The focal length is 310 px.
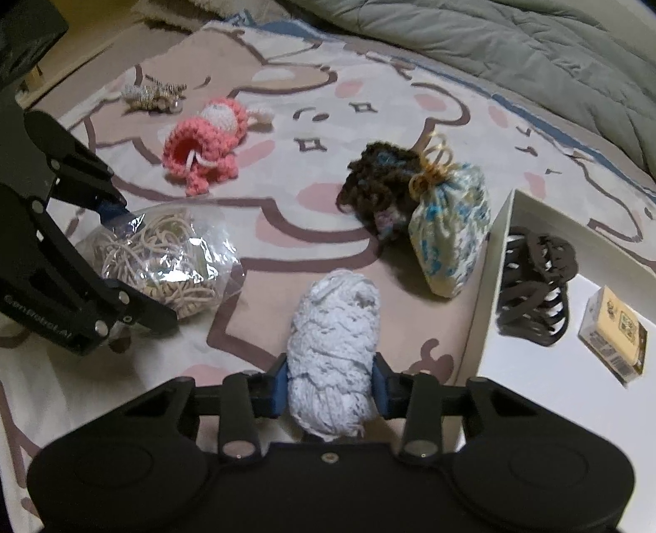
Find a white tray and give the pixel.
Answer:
(484, 286)

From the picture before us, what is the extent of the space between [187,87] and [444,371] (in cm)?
49.1

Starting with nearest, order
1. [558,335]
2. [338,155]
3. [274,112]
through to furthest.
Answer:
[558,335], [338,155], [274,112]

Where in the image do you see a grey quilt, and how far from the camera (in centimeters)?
(515, 48), 42.7 centimeters

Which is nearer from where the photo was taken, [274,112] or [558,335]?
[558,335]

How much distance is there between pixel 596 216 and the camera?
27.3 cm

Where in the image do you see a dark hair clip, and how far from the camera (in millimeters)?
(534,286), 177 millimeters

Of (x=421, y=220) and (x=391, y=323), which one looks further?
(x=391, y=323)

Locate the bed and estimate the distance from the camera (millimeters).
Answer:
(284, 227), 234 millimeters

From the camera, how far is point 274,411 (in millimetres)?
92

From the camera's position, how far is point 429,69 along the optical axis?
0.421m

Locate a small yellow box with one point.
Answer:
[615, 331]

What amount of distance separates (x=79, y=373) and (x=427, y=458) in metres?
0.233

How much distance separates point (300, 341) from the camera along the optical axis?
12.2 centimetres

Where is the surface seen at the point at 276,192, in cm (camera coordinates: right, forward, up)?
(-4.3, 25.5, 6.2)

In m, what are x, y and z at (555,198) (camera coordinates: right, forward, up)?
(0.262, 0.282, 0.082)

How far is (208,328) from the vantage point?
0.189 metres

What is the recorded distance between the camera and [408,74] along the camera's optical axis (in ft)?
1.262

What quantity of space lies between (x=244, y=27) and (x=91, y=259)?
0.591 meters

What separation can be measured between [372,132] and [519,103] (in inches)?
13.87

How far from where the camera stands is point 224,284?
0.184 metres

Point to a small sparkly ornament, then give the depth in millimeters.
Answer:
(153,94), 329 millimeters

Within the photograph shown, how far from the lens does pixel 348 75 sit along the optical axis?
37.7 cm
